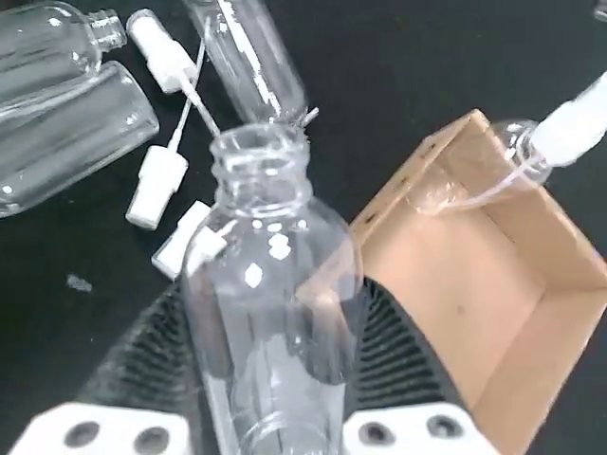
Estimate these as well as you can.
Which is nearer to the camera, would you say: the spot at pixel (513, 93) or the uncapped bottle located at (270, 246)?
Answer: Pretty sure it's the uncapped bottle located at (270, 246).
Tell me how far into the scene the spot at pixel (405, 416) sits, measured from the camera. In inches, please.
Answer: Depth: 3.1 inches.
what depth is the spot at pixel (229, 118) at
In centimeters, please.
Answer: 27.0 centimeters or so.
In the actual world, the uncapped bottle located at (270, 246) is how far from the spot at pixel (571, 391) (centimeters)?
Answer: About 33.3 centimeters.
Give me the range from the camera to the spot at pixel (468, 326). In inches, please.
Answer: The camera is 11.8 inches from the spot at pixel (468, 326).
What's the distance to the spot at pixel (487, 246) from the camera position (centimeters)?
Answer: The depth is 31.2 centimeters.
